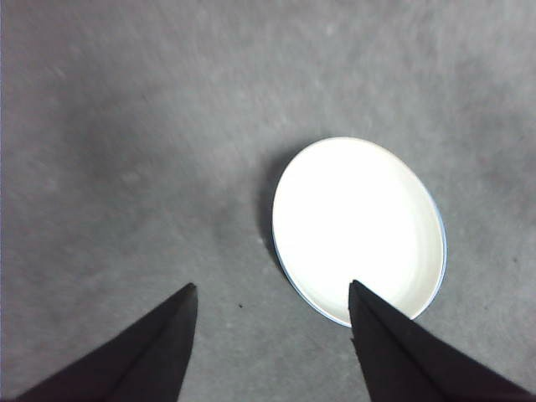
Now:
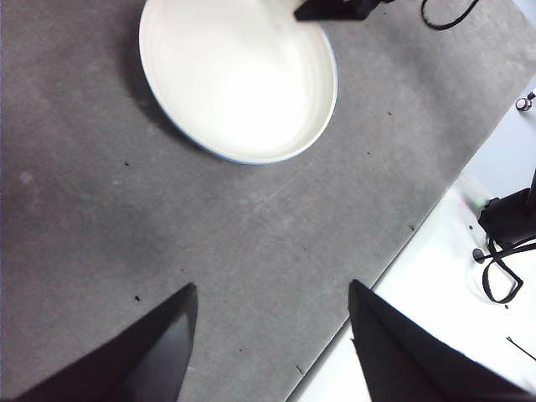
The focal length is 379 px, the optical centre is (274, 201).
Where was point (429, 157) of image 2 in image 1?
out of view
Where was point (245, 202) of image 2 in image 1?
[346, 357]
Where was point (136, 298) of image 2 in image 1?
out of view
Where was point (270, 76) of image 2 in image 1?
[390, 214]
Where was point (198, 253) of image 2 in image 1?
out of view
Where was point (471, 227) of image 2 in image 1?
out of view
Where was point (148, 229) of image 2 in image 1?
[250, 378]
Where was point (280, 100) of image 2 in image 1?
[396, 241]
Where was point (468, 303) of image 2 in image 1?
out of view
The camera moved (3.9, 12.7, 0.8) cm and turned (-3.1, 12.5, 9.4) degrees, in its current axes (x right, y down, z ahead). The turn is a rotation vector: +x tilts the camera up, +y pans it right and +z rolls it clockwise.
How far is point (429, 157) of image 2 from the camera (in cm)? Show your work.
Match in image 1: out of view, so can't triangulate
Estimated depth ≈ 52.2 cm
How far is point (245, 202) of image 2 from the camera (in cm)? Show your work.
Match in image 1: (346, 357)
Lens distortion: small
With the camera's turn undone = (346, 357) rotated by (3.1, -12.5, -9.4) degrees = (284, 324)
Disparity in y = 324 − 202 = 122 px
Pixels from centre = 324 − 201 = 123 px
Depth = (focal length × move down − pixels from centre × move ahead) ÷ disparity = (379 × 12.7 − 123 × 0.8) ÷ 122 = (4813.3 − 98.4) ÷ 122 = 4714.9 ÷ 122 = 38.6 cm
